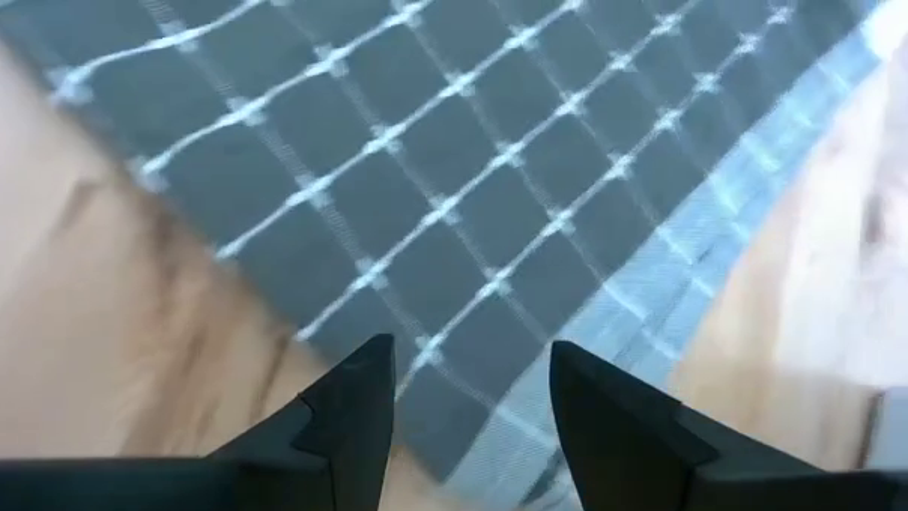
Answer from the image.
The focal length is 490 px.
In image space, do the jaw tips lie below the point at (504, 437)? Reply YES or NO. NO
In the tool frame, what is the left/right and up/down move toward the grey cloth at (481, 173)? right 0.007 m, up 0.029 m
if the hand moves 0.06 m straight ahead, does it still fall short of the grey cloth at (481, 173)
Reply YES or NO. YES
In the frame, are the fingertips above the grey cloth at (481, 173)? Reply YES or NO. NO
